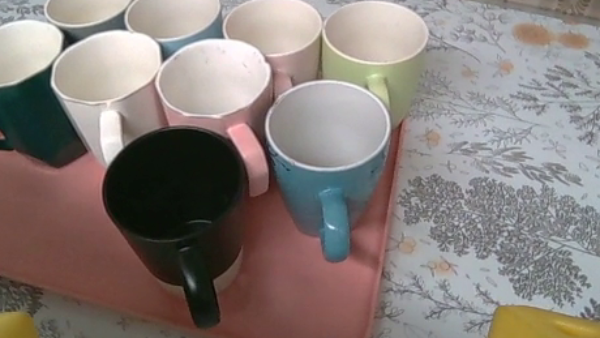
From the wrist camera's view, toward which side should the blue mug at [179, 15] be moved to get in line with the gripper?
Right
If a person nudged the pink tray at [8, 217] into line with the gripper, toward which side of the image would they nudge it?
Right
Would a person carrying the blue mug at [179, 15] over to the light green mug at [373, 38] have to move it toward the right or the left side of the photo?
Right
Toward the pink tray at [8, 217] in the image: is the blue mug at [179, 15] moved up or down?
Down
In the displayed image, does the pink tray at [8, 217] lie down or up relative to the light green mug at [373, 38]?
Down
